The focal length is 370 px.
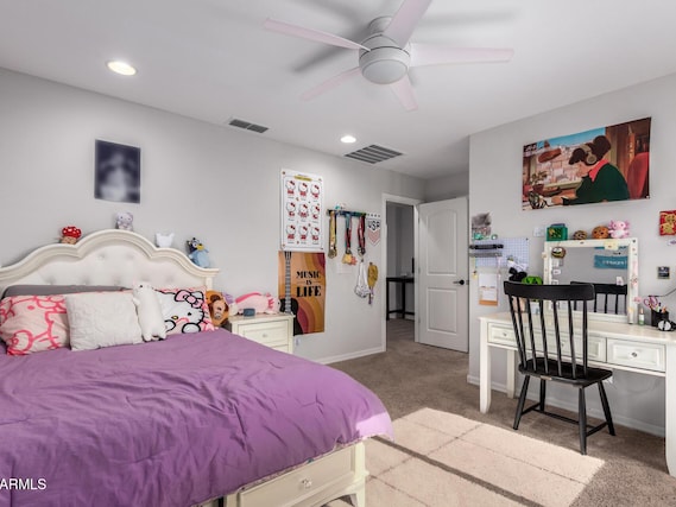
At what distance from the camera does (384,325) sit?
4.91 meters

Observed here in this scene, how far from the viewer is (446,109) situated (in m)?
3.10

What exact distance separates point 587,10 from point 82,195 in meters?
3.42

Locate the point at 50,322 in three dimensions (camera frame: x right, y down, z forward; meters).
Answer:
(-1.66, 0.40, 2.18)

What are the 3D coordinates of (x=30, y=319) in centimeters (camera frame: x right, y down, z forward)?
(-174, 38, 213)

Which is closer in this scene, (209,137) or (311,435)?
(311,435)

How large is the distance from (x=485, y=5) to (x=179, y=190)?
8.73 ft

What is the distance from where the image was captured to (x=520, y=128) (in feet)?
10.8

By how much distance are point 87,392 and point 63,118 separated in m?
2.28

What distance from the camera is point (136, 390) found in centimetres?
146

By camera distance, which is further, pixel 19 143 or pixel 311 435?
pixel 19 143

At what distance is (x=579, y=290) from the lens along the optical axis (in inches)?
86.4

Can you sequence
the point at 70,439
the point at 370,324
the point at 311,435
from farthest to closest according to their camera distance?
1. the point at 370,324
2. the point at 311,435
3. the point at 70,439

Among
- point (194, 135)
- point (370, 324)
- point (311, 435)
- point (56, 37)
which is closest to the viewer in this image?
point (311, 435)

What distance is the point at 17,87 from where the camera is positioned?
261cm

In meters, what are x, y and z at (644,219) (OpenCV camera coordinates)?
(2.16, -0.24, 2.60)

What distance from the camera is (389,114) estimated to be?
3208 mm

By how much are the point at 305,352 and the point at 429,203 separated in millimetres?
2683

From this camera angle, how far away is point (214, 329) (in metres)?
2.77

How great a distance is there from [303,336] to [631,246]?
3021mm

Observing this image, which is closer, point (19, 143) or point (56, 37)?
point (56, 37)

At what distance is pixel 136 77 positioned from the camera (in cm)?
265

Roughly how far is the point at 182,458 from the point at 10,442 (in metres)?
0.46
